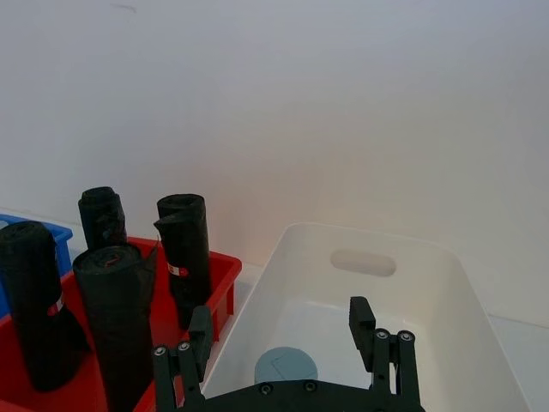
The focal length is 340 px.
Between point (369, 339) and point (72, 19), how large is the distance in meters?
0.550

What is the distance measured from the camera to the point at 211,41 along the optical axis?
41.8 cm

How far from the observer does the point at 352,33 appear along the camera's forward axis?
1.205 ft

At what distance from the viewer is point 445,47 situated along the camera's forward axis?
34.6 centimetres

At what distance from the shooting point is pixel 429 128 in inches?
14.94

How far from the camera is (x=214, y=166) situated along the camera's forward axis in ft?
1.584

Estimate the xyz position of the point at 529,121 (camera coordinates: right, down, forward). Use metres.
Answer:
(0.266, -0.088, 0.348)

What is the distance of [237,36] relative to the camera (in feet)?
1.332

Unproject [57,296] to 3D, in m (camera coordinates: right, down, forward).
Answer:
(-0.189, 0.079, 0.293)

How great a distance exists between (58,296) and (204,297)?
0.457 feet

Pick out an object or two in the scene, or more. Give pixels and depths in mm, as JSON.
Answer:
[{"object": "cotton swab tub", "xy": [286, 367], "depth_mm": 257}]

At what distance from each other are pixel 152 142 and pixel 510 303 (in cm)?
53.6

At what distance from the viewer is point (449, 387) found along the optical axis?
0.312 meters

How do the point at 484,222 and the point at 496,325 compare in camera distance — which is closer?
the point at 484,222

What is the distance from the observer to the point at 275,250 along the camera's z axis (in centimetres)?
35.7

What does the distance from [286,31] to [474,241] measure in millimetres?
339

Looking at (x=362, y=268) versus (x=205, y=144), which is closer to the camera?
(x=362, y=268)

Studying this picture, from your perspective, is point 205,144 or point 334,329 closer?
point 334,329
